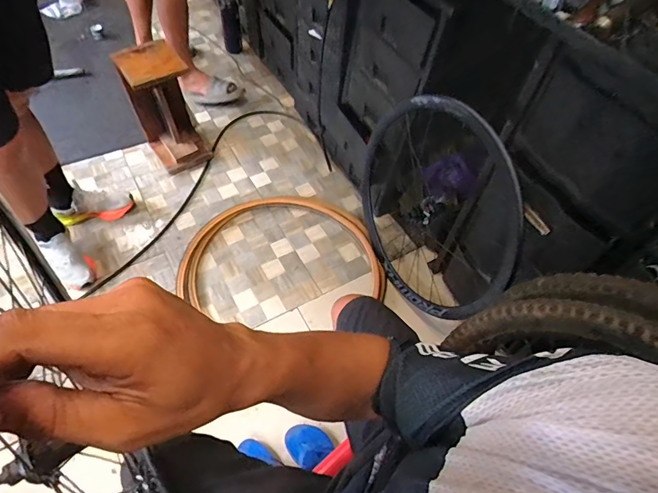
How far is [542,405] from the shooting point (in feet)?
0.866

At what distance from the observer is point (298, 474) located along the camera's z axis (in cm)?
63.0

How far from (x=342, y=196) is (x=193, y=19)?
142.8 cm

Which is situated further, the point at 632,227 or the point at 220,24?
the point at 220,24

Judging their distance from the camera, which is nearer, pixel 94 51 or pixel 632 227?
pixel 632 227

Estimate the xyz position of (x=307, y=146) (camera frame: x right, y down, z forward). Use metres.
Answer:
(-0.092, -0.423, 1.748)

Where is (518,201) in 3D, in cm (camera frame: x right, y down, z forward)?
(41.4, -9.9, 90.0)

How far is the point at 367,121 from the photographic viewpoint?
4.544 ft

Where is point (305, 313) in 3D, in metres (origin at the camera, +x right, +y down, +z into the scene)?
(-0.075, 0.214, 1.315)

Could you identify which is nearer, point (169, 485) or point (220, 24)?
point (169, 485)

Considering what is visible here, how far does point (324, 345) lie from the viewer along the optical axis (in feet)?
1.152

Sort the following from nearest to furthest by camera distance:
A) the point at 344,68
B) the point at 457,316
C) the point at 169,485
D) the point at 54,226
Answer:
the point at 169,485 → the point at 457,316 → the point at 54,226 → the point at 344,68

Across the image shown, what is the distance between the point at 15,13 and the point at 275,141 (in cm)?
97.6

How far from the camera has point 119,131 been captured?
1.894 metres

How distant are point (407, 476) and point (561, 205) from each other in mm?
732

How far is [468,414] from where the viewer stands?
30.9 cm

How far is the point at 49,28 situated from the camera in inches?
86.54

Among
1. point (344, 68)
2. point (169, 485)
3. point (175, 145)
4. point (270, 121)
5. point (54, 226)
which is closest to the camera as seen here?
point (169, 485)

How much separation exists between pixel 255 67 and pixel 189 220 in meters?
0.993

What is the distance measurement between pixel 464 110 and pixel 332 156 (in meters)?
0.763

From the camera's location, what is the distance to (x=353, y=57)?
1318 mm

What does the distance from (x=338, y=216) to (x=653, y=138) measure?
3.040 feet

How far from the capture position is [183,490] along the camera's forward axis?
557mm
